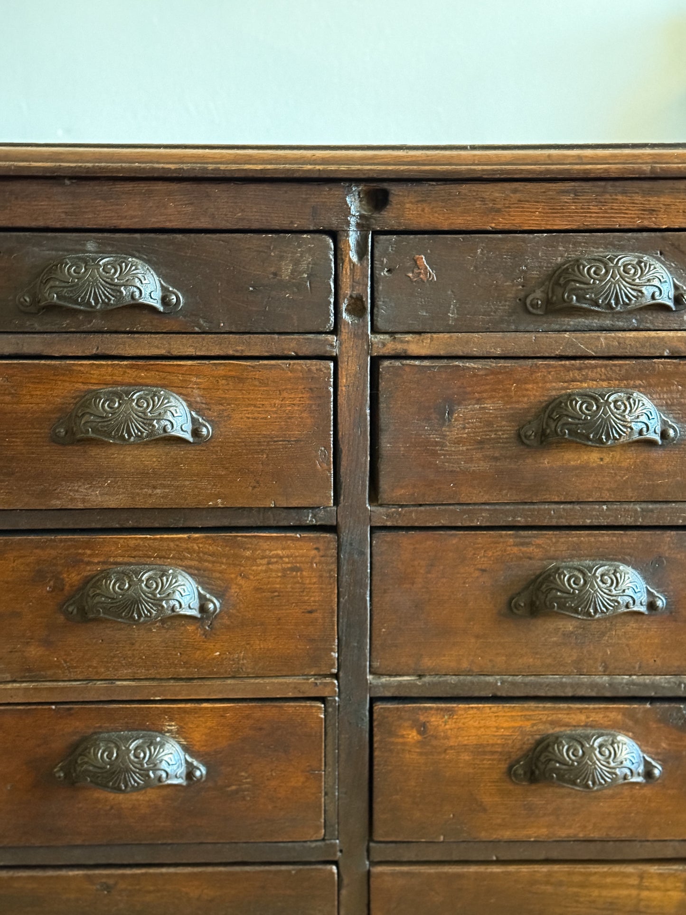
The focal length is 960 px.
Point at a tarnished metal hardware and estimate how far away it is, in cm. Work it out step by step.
Position in the image: (99, 286)
Opposite edges: (18, 297), (179, 293)
Size in the image = sqrt((179 - 18)^2 + (297 - 293)^2) = 161 px
Physical size: about 9.9 cm
Depth = focal length * physical size / size in the image = 960 * 9.9 / 161 = 59.0 cm
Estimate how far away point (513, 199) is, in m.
0.59
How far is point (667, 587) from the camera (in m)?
0.62
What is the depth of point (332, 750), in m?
0.63
